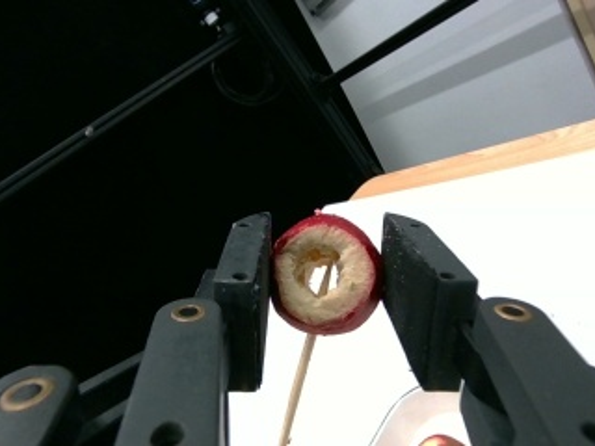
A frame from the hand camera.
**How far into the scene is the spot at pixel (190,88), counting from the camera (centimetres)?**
Close to 136.2cm.

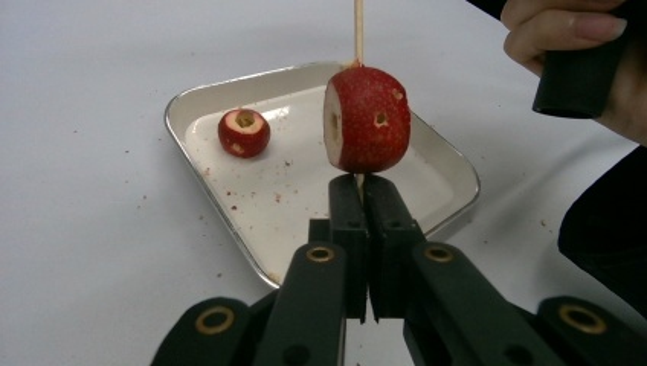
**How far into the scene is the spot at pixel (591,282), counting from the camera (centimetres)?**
Close to 19.2cm.

